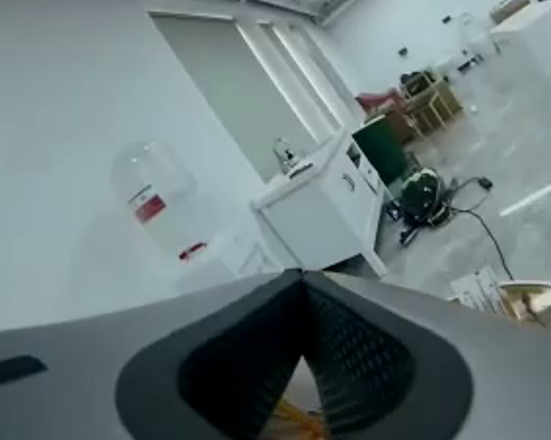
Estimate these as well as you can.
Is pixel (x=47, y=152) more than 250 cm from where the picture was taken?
no

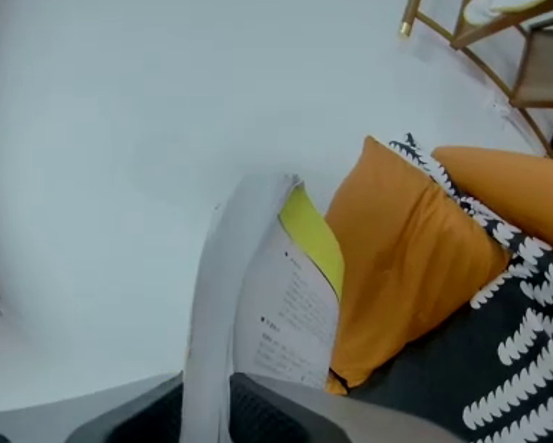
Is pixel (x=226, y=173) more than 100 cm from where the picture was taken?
no

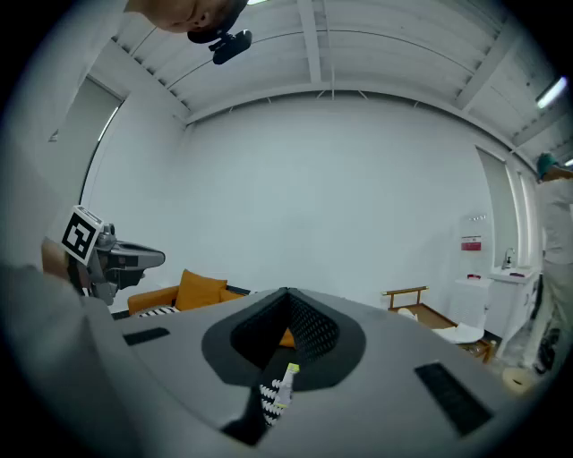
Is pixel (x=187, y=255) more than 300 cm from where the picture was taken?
no

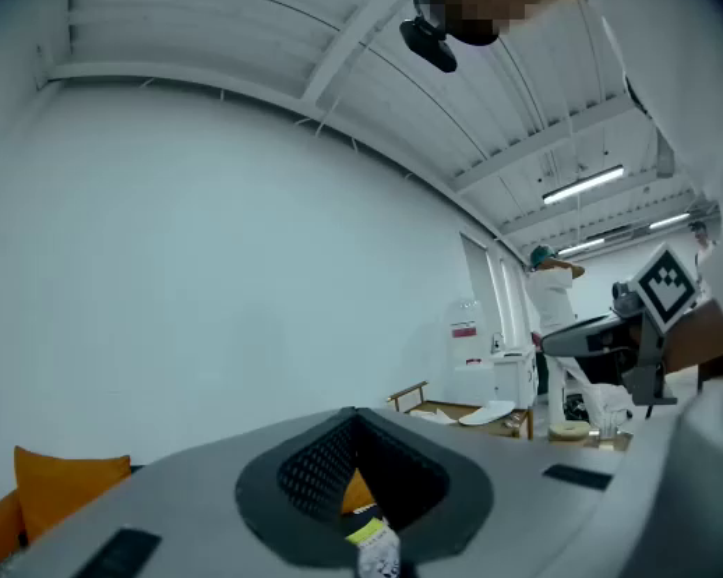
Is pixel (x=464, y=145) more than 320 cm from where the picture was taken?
no

